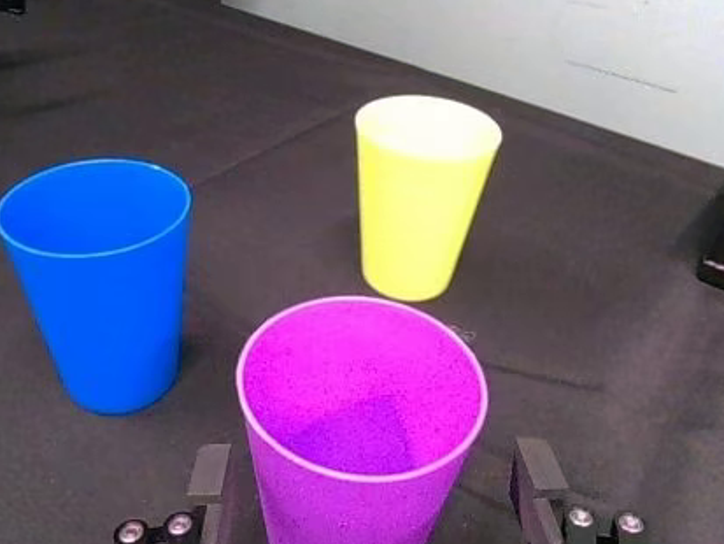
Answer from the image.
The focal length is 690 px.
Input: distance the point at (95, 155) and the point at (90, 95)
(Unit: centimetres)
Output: 9.7 cm
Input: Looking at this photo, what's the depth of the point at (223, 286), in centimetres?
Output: 33.0 cm
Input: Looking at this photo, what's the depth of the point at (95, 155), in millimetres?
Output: 422 mm
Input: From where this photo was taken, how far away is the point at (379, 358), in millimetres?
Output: 212 mm
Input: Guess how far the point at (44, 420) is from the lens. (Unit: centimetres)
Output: 25.7 cm
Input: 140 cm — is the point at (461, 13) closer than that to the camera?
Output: yes
